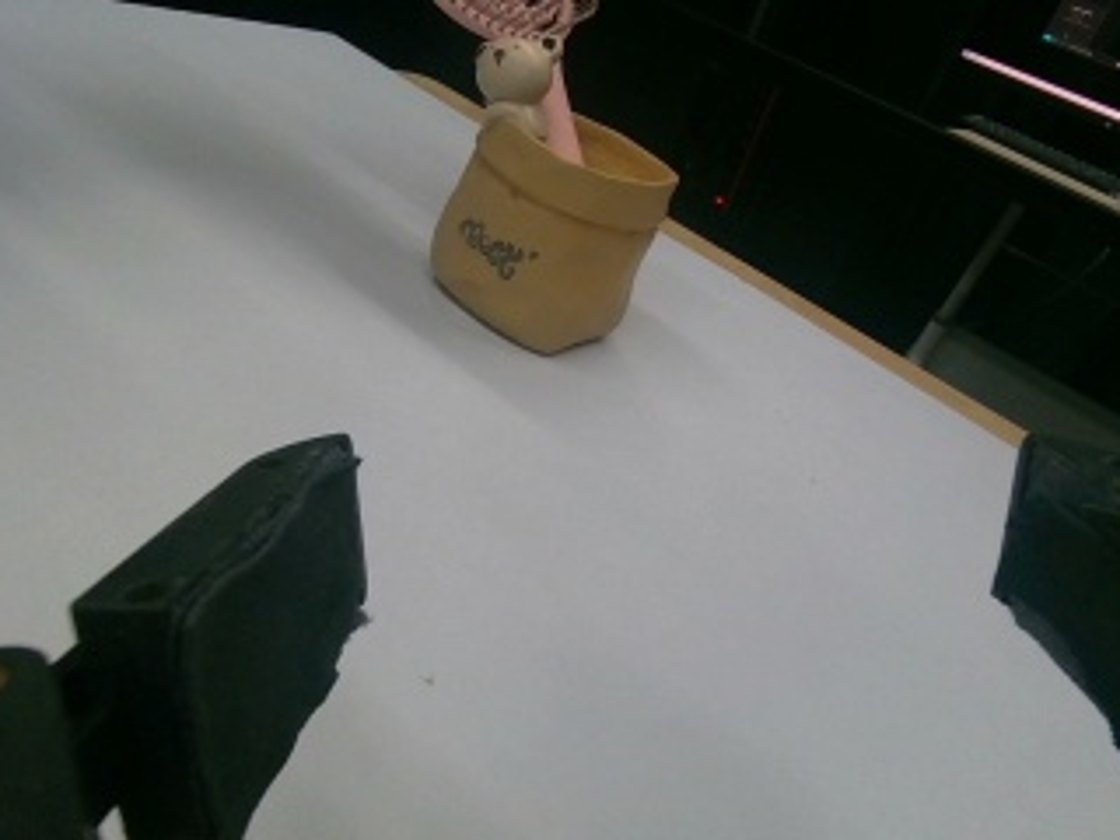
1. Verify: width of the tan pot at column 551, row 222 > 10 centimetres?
No
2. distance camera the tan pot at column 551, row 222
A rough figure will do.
That's 11 inches.
